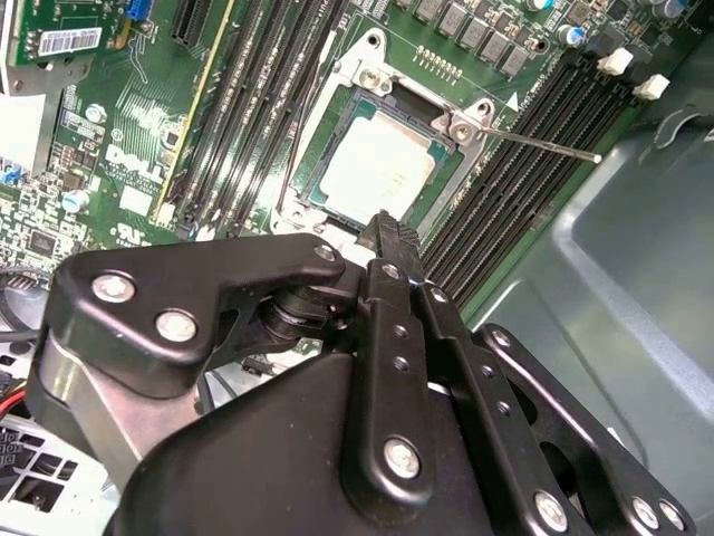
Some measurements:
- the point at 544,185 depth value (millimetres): 211
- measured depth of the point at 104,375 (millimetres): 68
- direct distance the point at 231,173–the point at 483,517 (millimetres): 174
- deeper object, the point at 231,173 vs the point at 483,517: point at 231,173
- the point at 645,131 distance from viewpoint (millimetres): 195
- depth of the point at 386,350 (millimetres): 88
